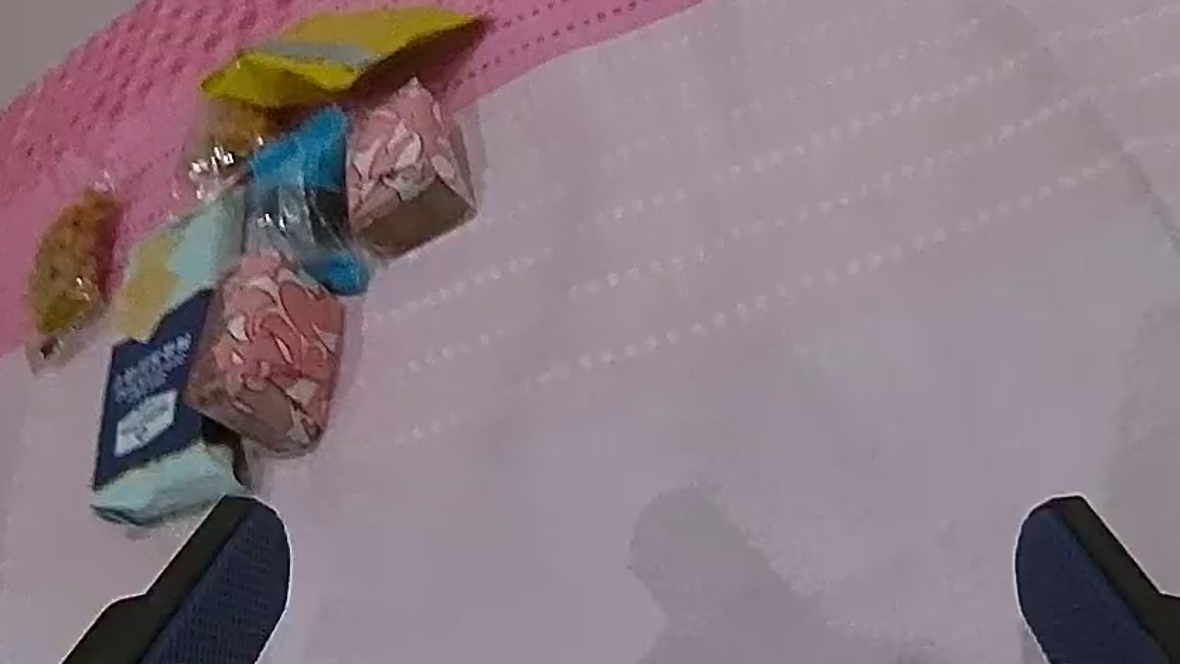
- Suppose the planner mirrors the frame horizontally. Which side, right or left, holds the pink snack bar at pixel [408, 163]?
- right
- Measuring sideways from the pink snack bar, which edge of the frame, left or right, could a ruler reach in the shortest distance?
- left
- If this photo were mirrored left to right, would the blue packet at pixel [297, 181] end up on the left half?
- no
